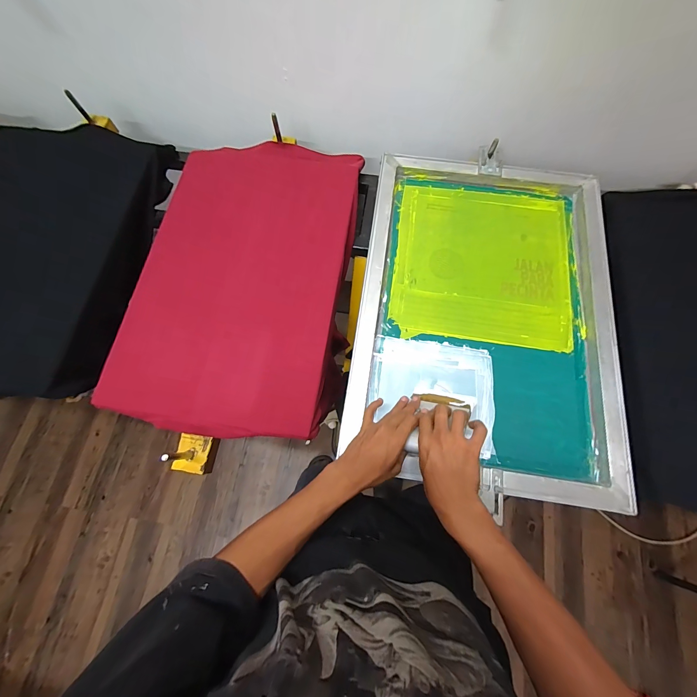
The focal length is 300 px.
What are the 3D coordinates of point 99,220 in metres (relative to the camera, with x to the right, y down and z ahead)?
(-0.894, -0.459, 1.083)

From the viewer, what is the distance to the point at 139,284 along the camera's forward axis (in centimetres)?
61.7

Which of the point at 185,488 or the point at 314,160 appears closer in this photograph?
the point at 314,160

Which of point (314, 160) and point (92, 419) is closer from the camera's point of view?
point (314, 160)

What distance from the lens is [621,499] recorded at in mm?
470

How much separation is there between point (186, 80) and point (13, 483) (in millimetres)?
1688

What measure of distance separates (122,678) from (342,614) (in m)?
0.165

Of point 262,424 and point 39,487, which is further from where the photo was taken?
point 39,487

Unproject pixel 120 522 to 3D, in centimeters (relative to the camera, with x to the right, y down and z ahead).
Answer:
(-94.8, 72.3, 125.4)

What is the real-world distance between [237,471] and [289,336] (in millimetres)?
983

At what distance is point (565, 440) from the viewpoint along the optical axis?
0.516m

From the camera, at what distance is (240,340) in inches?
22.50

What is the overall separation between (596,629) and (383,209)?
1703mm

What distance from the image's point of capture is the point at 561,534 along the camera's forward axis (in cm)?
122.5

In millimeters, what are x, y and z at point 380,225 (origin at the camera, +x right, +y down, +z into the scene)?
(66, -254, 623)

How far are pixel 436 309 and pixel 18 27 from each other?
1418 mm

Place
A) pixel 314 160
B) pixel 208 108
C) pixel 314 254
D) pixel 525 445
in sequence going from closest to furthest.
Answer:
pixel 525 445
pixel 314 254
pixel 314 160
pixel 208 108

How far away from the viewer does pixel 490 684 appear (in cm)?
22.2

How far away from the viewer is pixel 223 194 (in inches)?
26.52

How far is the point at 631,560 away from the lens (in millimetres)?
1200

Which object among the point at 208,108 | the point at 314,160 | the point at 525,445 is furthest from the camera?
the point at 208,108

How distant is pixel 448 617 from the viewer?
27.2 centimetres

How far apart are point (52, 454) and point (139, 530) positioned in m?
0.520
